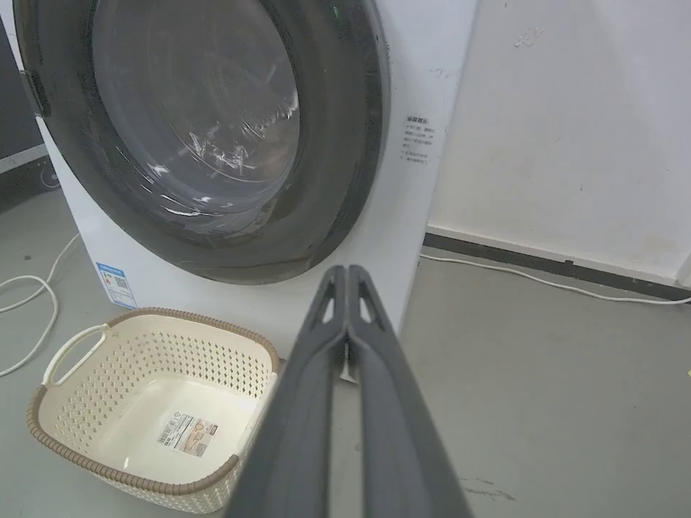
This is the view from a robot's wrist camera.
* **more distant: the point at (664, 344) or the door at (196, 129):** The point at (664, 344)
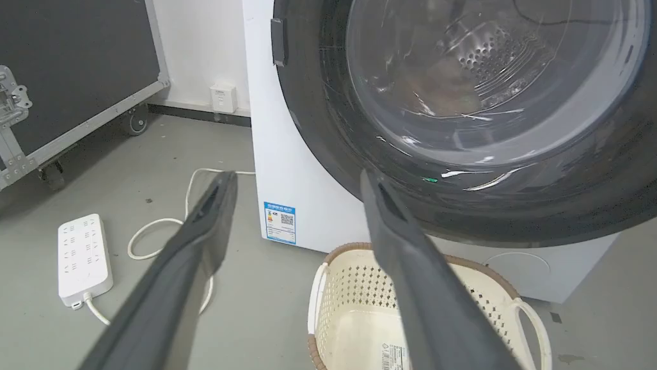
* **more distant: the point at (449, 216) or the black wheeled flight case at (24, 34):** The black wheeled flight case at (24, 34)
